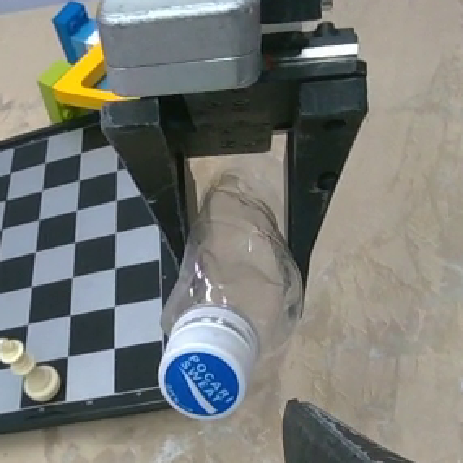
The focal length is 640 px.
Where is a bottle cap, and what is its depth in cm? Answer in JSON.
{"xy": [212, 351], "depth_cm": 19.9}
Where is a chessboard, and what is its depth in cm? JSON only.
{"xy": [59, 265], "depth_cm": 50.6}
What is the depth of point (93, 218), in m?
0.523
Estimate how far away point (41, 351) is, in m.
0.465
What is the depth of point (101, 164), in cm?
55.6
